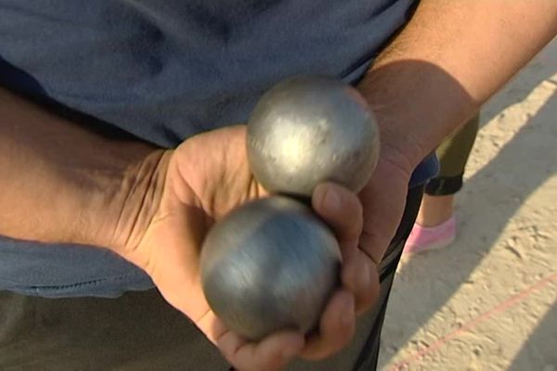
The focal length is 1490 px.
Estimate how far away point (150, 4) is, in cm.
83.3
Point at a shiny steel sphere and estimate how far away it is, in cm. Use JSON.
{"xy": [269, 268], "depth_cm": 77.8}
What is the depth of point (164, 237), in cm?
82.7
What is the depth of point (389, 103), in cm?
88.8
